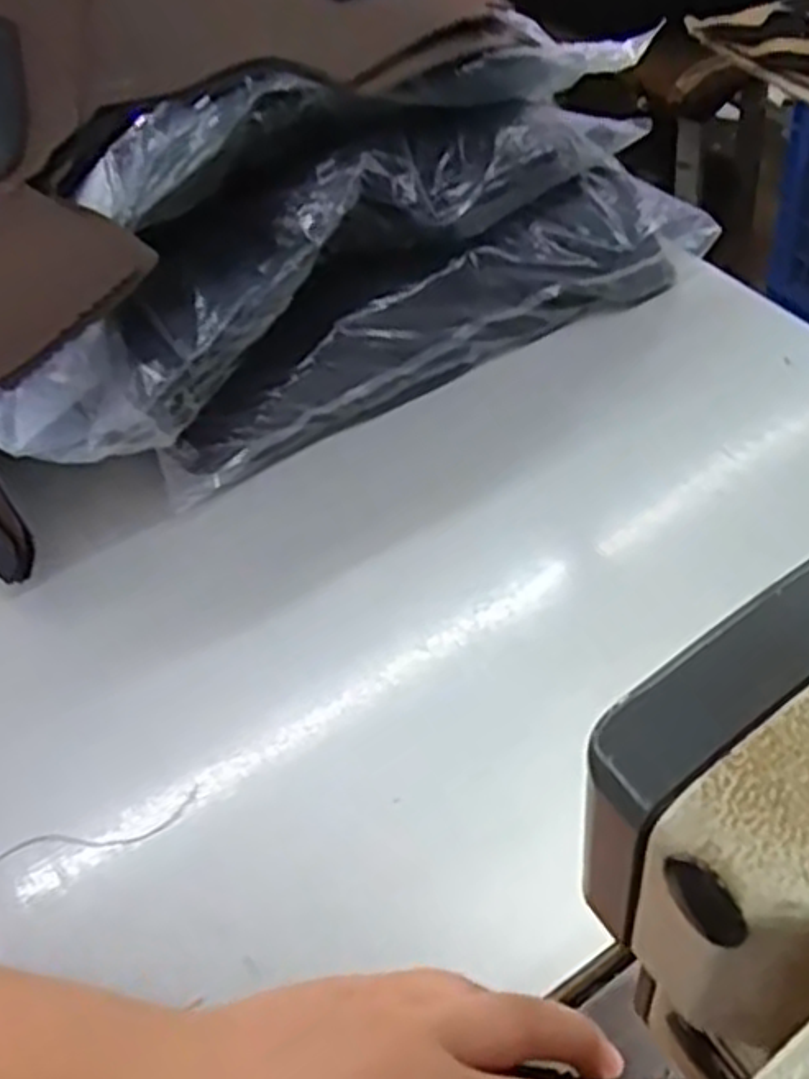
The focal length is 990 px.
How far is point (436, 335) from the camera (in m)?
0.50
